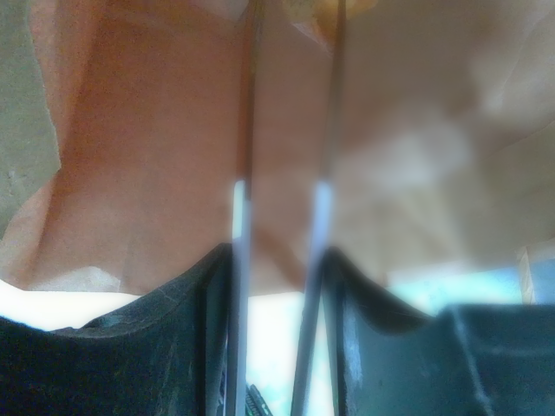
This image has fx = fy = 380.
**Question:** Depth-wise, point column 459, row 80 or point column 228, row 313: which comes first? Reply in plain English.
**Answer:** Point column 228, row 313 is closer.

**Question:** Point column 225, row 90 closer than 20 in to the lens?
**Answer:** yes

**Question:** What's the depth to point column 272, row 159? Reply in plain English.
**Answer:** 10.4 in or so.

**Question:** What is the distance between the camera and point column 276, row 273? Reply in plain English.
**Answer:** It's about 9.3 in away.

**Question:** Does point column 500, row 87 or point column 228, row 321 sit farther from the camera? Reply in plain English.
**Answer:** Point column 500, row 87 is further.

